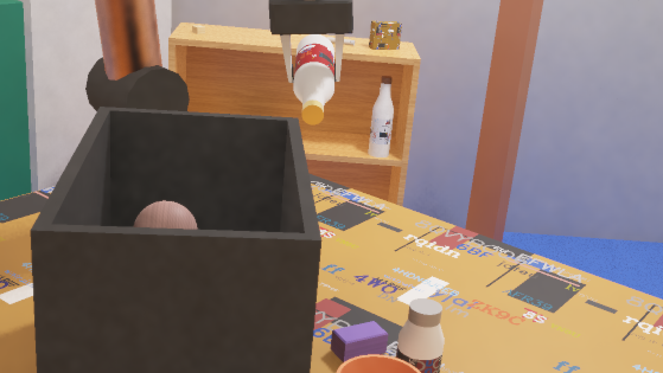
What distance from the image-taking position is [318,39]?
4.324 ft

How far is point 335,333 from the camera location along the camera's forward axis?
2.854ft

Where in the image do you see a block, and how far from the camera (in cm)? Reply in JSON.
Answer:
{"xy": [358, 341], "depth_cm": 86.0}

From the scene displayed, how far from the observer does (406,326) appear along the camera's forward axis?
77.1 cm

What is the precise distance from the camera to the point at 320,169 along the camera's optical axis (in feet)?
8.764

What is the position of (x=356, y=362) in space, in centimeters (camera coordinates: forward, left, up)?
(72.6, -2.2, -15.1)

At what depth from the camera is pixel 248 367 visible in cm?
64.5

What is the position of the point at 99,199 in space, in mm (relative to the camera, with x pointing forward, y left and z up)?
(812, 219, -12)

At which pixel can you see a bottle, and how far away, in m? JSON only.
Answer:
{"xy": [314, 76], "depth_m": 1.207}

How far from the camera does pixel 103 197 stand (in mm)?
842

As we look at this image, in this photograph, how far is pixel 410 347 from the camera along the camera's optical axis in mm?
762

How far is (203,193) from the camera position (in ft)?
2.948
